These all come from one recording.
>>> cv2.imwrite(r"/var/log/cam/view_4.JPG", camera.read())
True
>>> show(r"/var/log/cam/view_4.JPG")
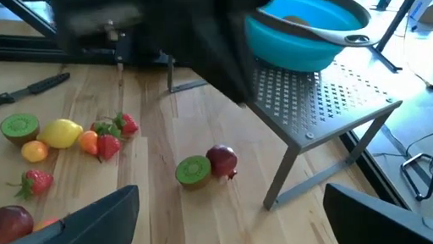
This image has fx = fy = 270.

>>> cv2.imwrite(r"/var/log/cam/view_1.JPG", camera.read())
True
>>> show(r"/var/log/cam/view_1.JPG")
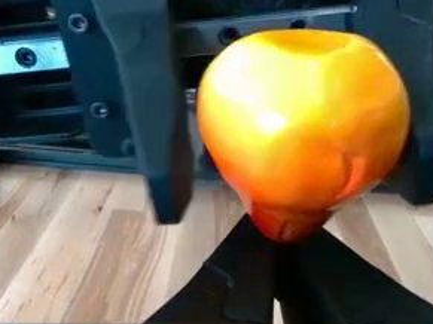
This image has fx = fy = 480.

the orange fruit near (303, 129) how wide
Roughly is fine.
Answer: 3 cm
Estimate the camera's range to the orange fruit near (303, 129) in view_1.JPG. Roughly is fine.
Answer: 7 cm
